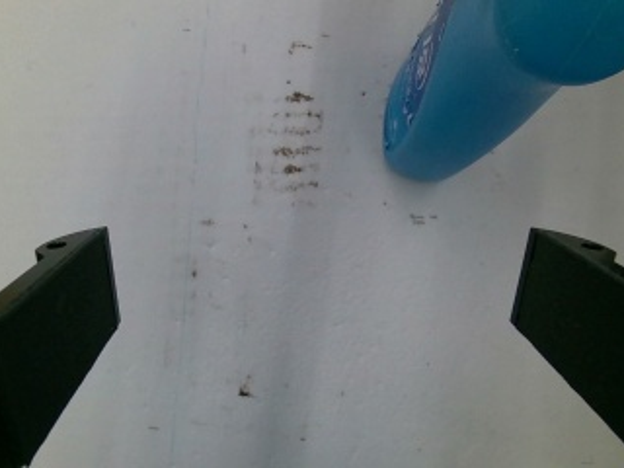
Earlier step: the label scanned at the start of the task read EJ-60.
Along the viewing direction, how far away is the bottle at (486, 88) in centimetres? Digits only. 14.2
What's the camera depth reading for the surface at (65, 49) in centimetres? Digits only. 25.5
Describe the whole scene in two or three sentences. The camera looks at a pale, whitish surface with brown smudges and specks, including a patch of short streaks near the top. A blue plastic bottle with part of a label showing is cut off by the upper right of the frame. Two dark gripper fingers come in from the left and right sides, with nothing held between them.
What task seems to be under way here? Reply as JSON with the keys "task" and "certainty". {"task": "possibly moving in to pick up an object with the open gripper", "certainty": "low"}
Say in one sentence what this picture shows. An open black gripper is held over a marked white surface, with a blue bottle partly in view at the top right.
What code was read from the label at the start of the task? EJ-60
